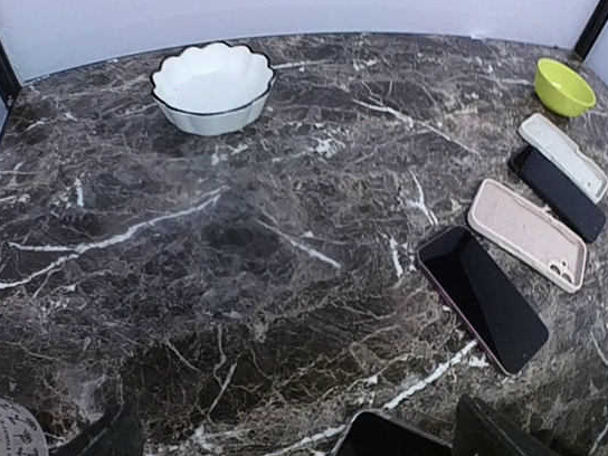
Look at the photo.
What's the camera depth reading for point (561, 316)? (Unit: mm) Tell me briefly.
I'd say 322 mm.
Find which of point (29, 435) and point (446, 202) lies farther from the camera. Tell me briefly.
Point (446, 202), it's more distant.
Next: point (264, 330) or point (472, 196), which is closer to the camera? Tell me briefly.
That would be point (264, 330).
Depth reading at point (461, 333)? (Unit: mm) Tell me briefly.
306 mm from the camera.
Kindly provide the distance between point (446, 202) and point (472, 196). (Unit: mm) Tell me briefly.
Approximately 37 mm.
